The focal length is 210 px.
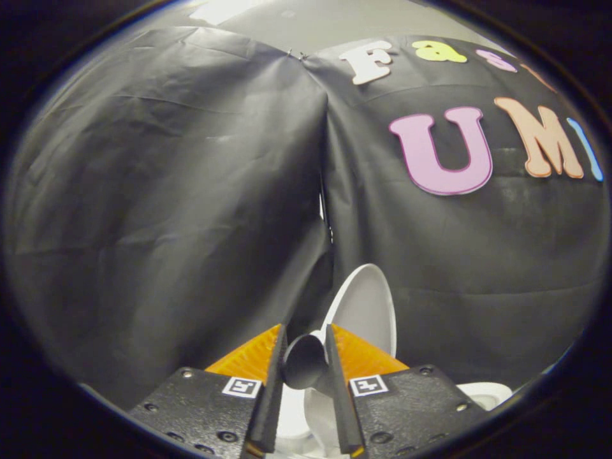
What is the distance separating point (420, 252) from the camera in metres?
0.490

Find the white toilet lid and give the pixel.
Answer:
(366, 309)

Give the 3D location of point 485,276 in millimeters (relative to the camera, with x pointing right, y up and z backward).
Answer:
(464, -137, -363)

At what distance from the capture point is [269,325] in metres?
0.363

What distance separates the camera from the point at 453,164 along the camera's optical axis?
1.445 feet

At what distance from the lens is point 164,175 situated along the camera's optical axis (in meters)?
0.344

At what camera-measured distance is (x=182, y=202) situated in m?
0.352

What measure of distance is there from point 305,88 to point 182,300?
894mm

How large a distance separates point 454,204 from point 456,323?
1.249 ft

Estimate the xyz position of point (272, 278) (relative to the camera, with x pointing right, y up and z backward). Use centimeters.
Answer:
(-7.0, -11.6, -41.5)

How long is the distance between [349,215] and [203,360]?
0.538m

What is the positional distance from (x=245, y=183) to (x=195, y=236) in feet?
0.552

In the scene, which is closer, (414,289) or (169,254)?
(169,254)

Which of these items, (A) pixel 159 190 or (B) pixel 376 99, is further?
(B) pixel 376 99

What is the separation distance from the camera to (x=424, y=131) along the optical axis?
1.602ft

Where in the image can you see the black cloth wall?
[167,210]

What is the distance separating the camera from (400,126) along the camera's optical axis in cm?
54.1

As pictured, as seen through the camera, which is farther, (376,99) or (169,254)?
(376,99)

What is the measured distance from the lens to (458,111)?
0.397 metres
